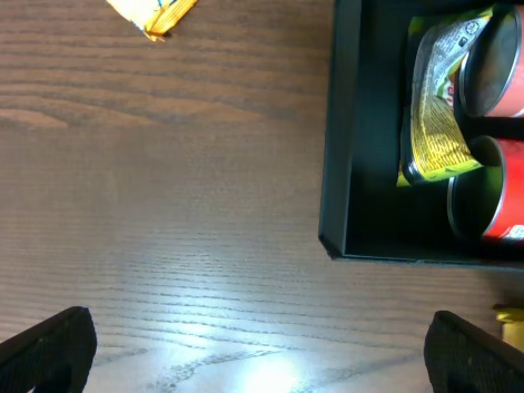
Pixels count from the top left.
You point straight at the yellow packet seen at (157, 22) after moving 2.9 inches left and 2.9 inches up.
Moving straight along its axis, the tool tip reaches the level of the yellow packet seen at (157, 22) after 8.8 inches.
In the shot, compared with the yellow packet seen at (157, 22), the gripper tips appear lower.
